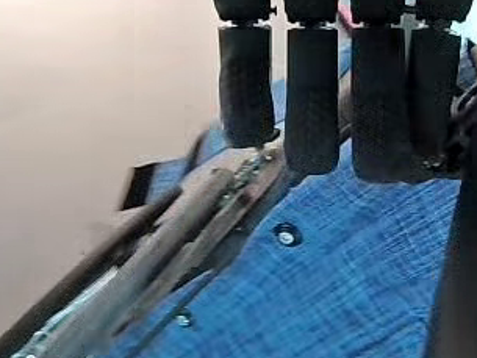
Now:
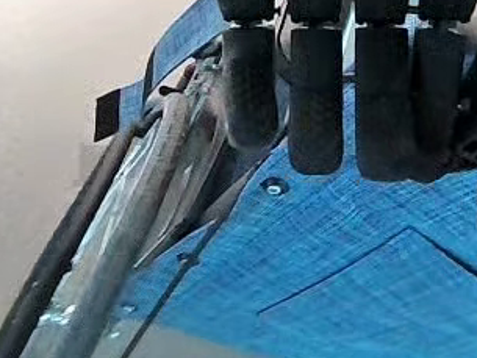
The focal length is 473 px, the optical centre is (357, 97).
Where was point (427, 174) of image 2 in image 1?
on the gripper
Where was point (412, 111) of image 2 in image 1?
moved
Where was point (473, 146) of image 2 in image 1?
on the gripper
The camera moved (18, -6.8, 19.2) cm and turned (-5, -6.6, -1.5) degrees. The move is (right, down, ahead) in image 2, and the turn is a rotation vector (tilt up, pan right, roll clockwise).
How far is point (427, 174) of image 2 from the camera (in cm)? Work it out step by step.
Same point in image 1: it moves with the camera, so can't triangulate
Depth by eye ≈ 11.2 cm
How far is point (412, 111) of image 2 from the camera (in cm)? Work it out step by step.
Same point in image 1: it moved, so can't triangulate
Depth by eye ≈ 10.8 cm
